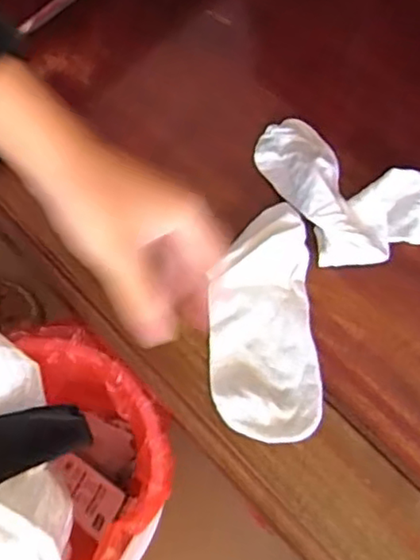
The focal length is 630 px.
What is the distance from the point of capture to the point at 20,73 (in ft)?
0.95

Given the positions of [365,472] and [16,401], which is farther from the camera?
[365,472]

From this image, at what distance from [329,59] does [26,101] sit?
0.34m

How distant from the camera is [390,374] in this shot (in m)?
0.47

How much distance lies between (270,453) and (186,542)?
395 mm

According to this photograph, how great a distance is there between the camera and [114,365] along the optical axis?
60.5 cm

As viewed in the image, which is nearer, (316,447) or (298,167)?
(316,447)

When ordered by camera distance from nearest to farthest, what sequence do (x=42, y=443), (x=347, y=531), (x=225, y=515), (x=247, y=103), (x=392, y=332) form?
(x=42, y=443), (x=347, y=531), (x=392, y=332), (x=247, y=103), (x=225, y=515)

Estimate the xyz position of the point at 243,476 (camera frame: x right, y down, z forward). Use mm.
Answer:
(23, 136, 449)

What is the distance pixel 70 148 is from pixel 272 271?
0.711 feet

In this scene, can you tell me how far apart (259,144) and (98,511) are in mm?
435

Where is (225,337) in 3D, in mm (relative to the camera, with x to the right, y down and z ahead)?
(11, 42, 468)

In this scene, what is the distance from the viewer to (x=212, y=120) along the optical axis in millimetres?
546

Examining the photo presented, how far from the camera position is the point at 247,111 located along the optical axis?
1.773 ft

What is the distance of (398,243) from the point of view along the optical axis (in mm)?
489

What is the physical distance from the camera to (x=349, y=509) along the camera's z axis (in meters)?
0.43

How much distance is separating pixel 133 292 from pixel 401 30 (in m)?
0.39

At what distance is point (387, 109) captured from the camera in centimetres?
52.6

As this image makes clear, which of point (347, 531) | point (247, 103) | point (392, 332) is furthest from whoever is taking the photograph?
point (247, 103)

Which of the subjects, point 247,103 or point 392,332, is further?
point 247,103

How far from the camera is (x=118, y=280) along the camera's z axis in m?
0.33

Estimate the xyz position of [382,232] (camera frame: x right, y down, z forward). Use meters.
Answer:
(0.134, -0.037, 0.485)

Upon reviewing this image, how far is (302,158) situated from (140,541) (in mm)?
348
